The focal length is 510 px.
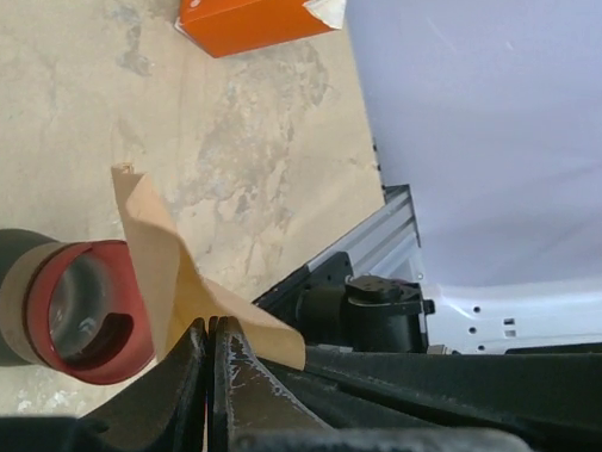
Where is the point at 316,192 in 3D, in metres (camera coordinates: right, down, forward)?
(0.016, -0.039, 0.613)

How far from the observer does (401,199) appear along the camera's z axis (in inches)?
30.42

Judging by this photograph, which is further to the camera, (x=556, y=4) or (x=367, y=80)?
(x=367, y=80)

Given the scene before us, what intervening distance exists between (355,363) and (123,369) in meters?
0.152

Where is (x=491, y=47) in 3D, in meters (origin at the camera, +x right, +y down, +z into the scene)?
(0.228, -0.216, 0.653)

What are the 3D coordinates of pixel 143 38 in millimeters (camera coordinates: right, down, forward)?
(-133, -157, 422)

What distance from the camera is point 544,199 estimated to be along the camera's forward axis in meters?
0.695

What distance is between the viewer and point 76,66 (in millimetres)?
372

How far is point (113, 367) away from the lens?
0.855 feet

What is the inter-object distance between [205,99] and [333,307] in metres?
0.238

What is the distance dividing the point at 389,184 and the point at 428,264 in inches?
5.50

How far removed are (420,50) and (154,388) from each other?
68.4 centimetres

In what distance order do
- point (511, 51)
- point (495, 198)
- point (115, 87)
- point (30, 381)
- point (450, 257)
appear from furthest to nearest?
1. point (450, 257)
2. point (495, 198)
3. point (511, 51)
4. point (115, 87)
5. point (30, 381)

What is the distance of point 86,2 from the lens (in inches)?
15.00

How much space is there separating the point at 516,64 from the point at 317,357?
1.940 feet

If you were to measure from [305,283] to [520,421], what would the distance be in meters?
0.432

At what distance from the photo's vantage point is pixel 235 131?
1.662 feet

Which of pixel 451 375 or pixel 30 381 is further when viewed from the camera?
pixel 30 381

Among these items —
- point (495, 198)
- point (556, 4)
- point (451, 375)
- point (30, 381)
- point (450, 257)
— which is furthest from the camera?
point (450, 257)

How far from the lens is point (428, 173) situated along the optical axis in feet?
2.509

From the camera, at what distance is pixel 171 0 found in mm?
448

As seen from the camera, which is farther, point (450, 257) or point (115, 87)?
point (450, 257)

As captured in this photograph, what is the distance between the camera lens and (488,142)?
70.3 cm
